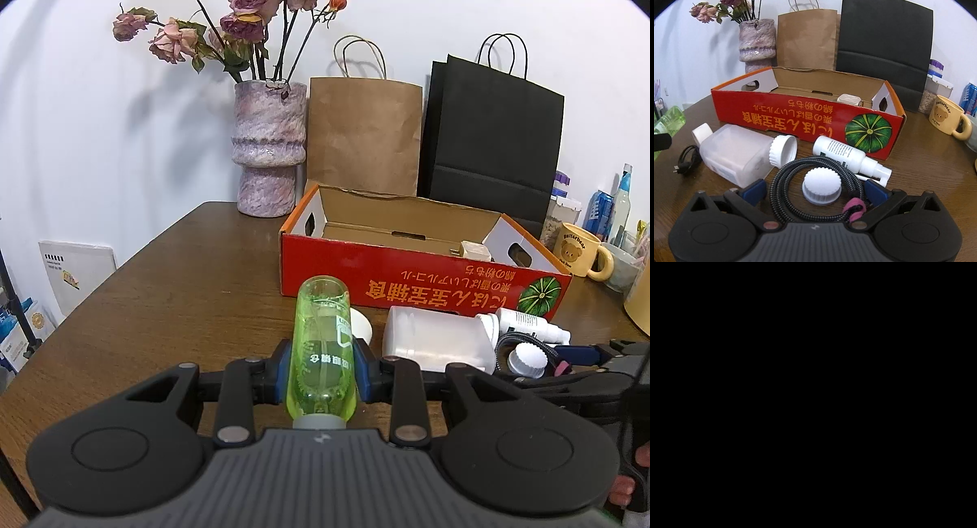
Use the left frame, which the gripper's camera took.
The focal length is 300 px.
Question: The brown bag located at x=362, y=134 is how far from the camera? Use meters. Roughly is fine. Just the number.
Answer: 0.49

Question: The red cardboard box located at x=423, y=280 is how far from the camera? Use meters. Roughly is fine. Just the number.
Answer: 0.28

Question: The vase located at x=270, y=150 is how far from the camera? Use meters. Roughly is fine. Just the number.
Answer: 0.46

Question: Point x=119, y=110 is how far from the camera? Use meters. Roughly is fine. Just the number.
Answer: 0.54

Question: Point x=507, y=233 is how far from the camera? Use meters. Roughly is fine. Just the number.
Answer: 0.42

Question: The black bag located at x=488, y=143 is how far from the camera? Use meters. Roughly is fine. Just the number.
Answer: 0.43

